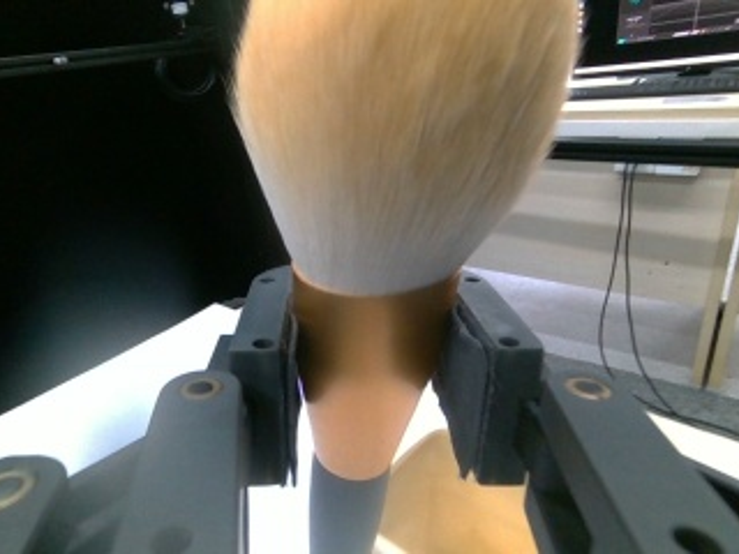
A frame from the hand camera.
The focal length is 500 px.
I'm wondering how far pixel [580, 176] is from pixel [91, 75].
A: 1266 millimetres
B: 642 millimetres
A: 1266 millimetres

What is the depth value of pixel [719, 197]?
A: 1228 millimetres
B: 2570 millimetres
A: 1228 millimetres

How far apart, point to point, are pixel [35, 379] and pixel [719, 197]?
A: 1693 millimetres
B: 3030 millimetres
C: 946 millimetres
D: 5421 millimetres
A: 1693 millimetres

In the actual world, pixel [520, 354] is how far from pixel [21, 326]?
A: 5090 millimetres
B: 2638 millimetres
C: 1367 millimetres
C: 1367 millimetres

Which of these two is further from the camera: pixel [91, 75], pixel [520, 354]?
A: pixel [91, 75]
B: pixel [520, 354]
A: pixel [91, 75]

What's the camera's distance to pixel [698, 190]?
A: 1243 millimetres
B: 262 millimetres
C: 441 millimetres
D: 740 millimetres
A: 1243 millimetres

2000 millimetres — is pixel [21, 326] closer than that to the camera?
A: Yes
B: No
A: Yes

